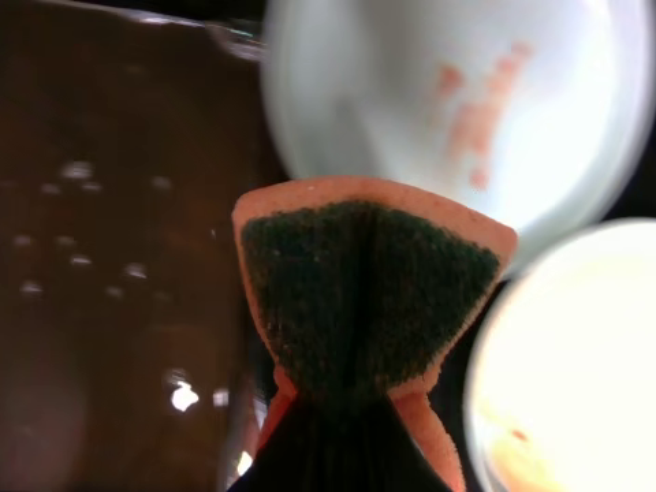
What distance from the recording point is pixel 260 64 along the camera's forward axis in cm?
21.9

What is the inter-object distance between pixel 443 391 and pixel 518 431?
48 mm

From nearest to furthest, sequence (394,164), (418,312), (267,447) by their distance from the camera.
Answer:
(267,447), (418,312), (394,164)

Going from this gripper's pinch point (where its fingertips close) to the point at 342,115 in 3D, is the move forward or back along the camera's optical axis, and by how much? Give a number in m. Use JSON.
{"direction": "forward", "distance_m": 0.111}

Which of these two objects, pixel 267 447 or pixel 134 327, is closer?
pixel 267 447

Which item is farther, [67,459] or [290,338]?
[67,459]

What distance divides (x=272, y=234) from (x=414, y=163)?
140mm

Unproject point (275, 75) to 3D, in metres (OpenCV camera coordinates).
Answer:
(-0.025, -0.080, 0.209)

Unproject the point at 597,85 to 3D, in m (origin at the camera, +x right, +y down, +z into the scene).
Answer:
(0.136, -0.081, 0.218)

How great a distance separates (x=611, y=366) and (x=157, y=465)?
0.246 metres

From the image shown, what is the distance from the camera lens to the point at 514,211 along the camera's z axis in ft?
0.735

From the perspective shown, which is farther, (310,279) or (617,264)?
(617,264)

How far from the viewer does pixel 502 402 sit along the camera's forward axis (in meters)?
0.229

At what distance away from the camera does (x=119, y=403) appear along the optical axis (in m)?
0.222

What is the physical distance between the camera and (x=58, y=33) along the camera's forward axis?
8.36 inches

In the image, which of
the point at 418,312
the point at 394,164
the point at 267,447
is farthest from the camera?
the point at 394,164

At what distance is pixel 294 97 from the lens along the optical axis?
0.207 metres

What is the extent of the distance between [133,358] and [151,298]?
3.1cm

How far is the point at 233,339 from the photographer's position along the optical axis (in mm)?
225

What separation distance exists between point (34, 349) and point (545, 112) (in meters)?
0.277

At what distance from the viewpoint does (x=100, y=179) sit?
21.7 centimetres

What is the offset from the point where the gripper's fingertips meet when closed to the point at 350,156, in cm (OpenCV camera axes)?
(0.9, -7.6, 11.2)

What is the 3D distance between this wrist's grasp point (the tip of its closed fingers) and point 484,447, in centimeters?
17.1

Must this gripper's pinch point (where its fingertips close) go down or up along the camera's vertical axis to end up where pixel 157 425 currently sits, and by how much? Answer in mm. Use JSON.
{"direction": "down", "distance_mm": 56}

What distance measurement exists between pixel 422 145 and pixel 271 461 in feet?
0.583

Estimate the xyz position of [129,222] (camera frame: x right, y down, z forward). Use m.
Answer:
(-0.097, -0.012, 0.219)

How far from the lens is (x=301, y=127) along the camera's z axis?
0.206 m
